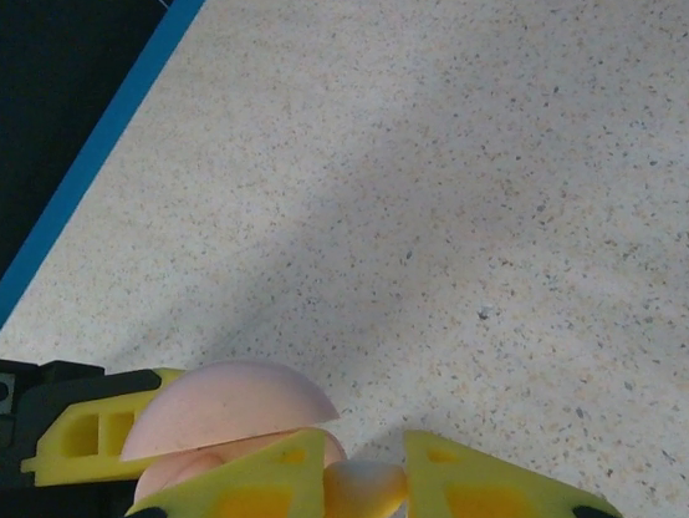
Tell me how far into the scene point (153,365) sits, measured from the camera.
Answer: About 394 mm.
Any idea how far point (153,365) is from point (351,502)?
Answer: Somewhere around 347 mm.
Does point (351,502) or point (406,512) sit farther from the camera?
Answer: Point (406,512) is the more distant one.
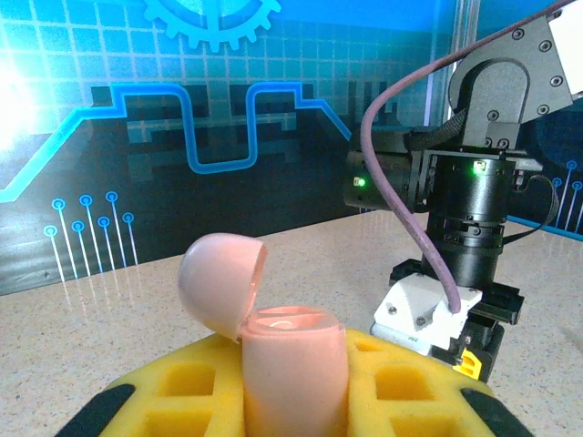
Tell me how far into the scene point (173,373) sits, measured from the camera.
Answer: About 66 mm.
Any idea how far point (176,207) is from point (248,116)?
Answer: Somewhere around 209 mm.
Does point (248,116) or point (101,195) sit farther from the camera?
Answer: Point (248,116) is the more distant one.
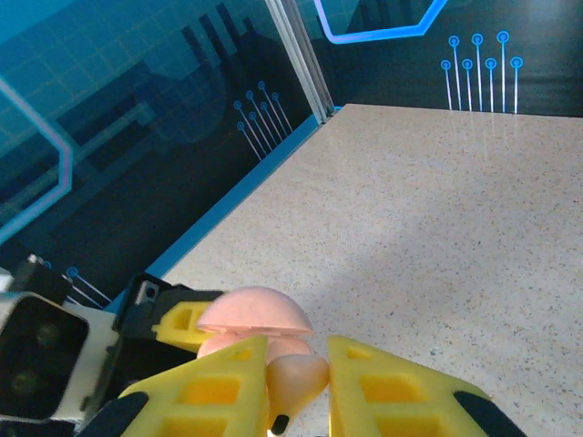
Tell me how far into the scene point (320,254) sits, measured from the camera.
Answer: About 537 mm.
Any idea how far point (101,360) is from point (35,91)?
Answer: Somewhere around 528 mm.
Does point (78,86) or point (101,360) sit farther from the camera?
Answer: Point (78,86) is the more distant one.
